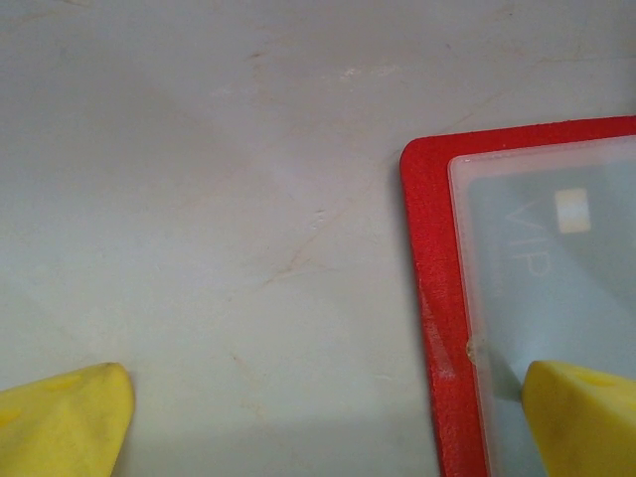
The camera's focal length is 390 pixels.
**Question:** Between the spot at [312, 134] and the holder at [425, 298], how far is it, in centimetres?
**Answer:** 5.1cm

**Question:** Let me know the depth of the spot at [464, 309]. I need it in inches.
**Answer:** 3.9in

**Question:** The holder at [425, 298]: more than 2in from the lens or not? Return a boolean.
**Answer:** True

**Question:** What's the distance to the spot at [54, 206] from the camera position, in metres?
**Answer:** 0.098m

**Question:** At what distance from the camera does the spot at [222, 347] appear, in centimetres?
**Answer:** 9.7cm

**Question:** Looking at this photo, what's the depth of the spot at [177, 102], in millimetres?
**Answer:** 102mm

